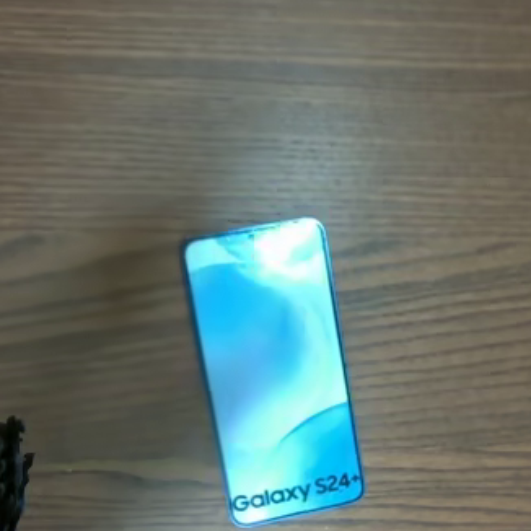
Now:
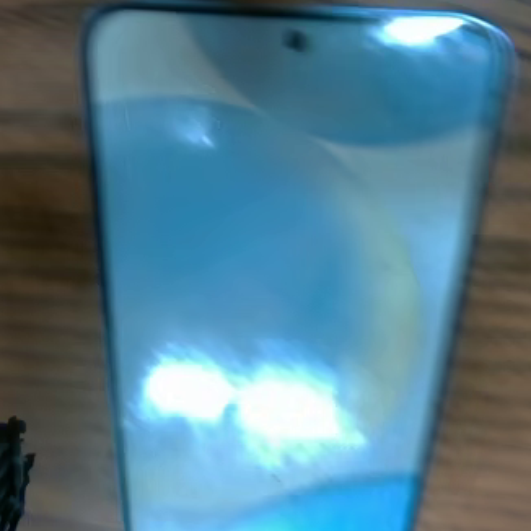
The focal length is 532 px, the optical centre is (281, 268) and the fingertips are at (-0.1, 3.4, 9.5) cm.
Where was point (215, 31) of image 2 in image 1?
[225, 240]
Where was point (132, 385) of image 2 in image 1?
[219, 402]
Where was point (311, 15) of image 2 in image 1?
[255, 229]
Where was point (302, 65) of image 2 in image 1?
[255, 245]
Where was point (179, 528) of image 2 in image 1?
[248, 468]
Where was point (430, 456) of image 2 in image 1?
[352, 398]
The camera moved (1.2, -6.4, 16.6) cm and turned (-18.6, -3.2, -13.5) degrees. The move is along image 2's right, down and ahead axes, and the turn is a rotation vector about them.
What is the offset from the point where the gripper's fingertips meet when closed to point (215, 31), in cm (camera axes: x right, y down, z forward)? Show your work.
In image 1: (225, 240)
Lens distortion: small
Corrected for the turn = (225, 240) rotated by (18.6, 3.2, 13.5) degrees = (282, 49)
Shift in x = 282 - 215 = 67 px
Pixels from centre = 282 - 281 = 1 px
Depth = (focal length * move right - pixels from centre * move ahead) / shift = (532 * 1.2 - 1 * 16.6) / 67 = (638.4 - 16.6) / 67 = 621.8 / 67 = 9.3 cm
Right of the camera = (x - centre x) * depth / focal length = (215 - 281) * 9.3 / 532 = -1.2 cm
Down from the camera = (y - centre y) * depth / focal length = (31 - 268) * 9.3 / 532 = -4.1 cm
From the fingertips = (right, down, depth) - fingertips = (-1.2, -4.1, 9.3) - (-0.1, 3.4, 9.5) = (-1.1, -7.5, -0.2) cm
Is that point where the fingertips would close? no
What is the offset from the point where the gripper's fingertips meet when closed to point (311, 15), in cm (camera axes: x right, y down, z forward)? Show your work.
In image 1: (255, 229)
Lens distortion: small, but the parallax is too slight for a reliable depth
Depth: about 9.7 cm
Right of the camera = (x - centre x) * depth / focal length = (311 - 281) * 9.7 / 532 = 0.5 cm
Down from the camera = (y - centre y) * depth / focal length = (15 - 268) * 9.7 / 532 = -4.6 cm
From the fingertips = (right, down, depth) - fingertips = (0.5, -4.6, 9.7) - (-0.1, 3.4, 9.5) = (0.6, -8.0, 0.2) cm
Is that point where the fingertips would close? no
